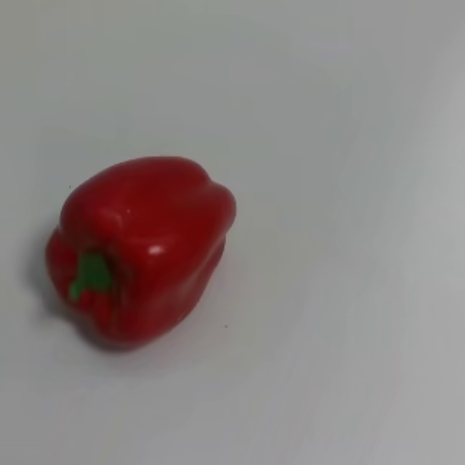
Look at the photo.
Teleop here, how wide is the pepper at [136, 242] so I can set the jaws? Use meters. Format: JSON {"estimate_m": 0.089}
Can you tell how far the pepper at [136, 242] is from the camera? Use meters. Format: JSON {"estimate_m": 0.373}
